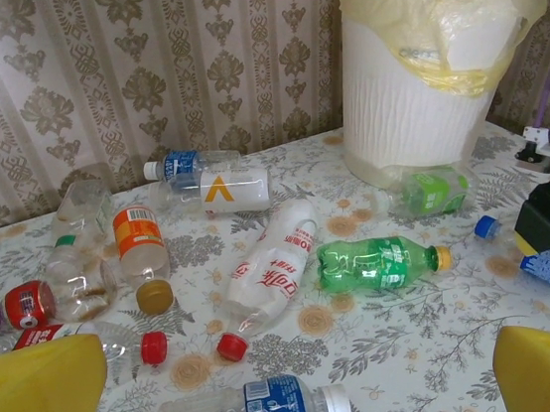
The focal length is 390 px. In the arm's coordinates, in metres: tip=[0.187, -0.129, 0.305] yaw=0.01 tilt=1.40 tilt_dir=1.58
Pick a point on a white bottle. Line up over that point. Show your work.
White bottle: pixel (273, 411)
Spot straight below the gripper: below the image
Gap right in the image ≈ -0.022 m
Gap up in the image ≈ 0.097 m
Image right, in the arm's axes = (cos(yaw), sin(yaw)) = (cos(0.01), sin(0.01)) = (1.000, 0.010)
Image up, in the arm's axes = (-sin(yaw), cos(yaw)) = (-0.010, 1.000)
Move = gap right × image right + gap up × image up = -0.022 × (1.000, 0.010) + 0.097 × (-0.010, 1.000) = (-0.023, 0.097) m
Target = tip + move = (0.187, -0.129) + (-0.023, 0.097) = (0.164, -0.032) m
Distance to move = √((-0.023)² + 0.097²) = 0.100 m
Lined up before the move (within 0.02 m)? 0.100 ≥ 0.02, so no
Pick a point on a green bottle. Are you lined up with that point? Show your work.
Green bottle: pixel (386, 262)
Spot straight below the gripper: below the image
Gap right in the image ≈ 0.103 m
Gap up in the image ≈ 0.269 m
Image right, in the arm's axes = (cos(yaw), sin(yaw)) = (cos(0.01), sin(0.01)) = (1.000, 0.010)
Image up, in the arm's axes = (-sin(yaw), cos(yaw)) = (-0.010, 1.000)
Move = gap right × image right + gap up × image up = 0.103 × (1.000, 0.010) + 0.269 × (-0.010, 1.000) = (0.100, 0.270) m
Target = tip + move = (0.187, -0.129) + (0.100, 0.270) = (0.287, 0.141) m
Distance to move = √(0.100² + 0.270²) = 0.288 m
Lined up (within 0.02 m)? 0.288 ≥ 0.02, so no
